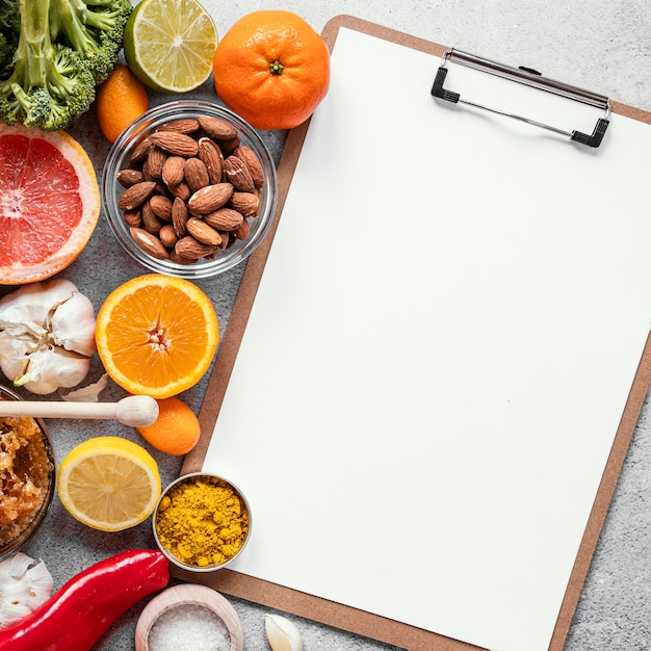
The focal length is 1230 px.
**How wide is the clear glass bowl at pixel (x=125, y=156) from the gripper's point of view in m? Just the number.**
0.095

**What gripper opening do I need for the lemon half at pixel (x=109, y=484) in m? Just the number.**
0.054

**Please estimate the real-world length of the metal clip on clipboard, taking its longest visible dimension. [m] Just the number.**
0.100

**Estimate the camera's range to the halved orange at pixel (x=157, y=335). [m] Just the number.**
0.653

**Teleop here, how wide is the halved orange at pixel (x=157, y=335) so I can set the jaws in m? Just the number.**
0.067

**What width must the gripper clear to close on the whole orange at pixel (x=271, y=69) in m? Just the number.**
0.063

